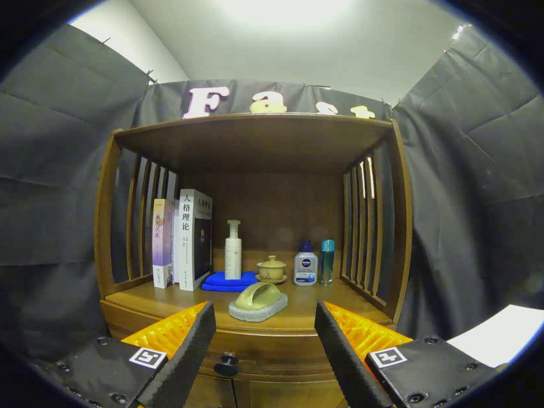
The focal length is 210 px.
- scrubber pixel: (257,301)
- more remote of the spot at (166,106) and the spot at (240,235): the spot at (166,106)
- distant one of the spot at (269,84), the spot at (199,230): the spot at (269,84)
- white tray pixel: no white tray in view
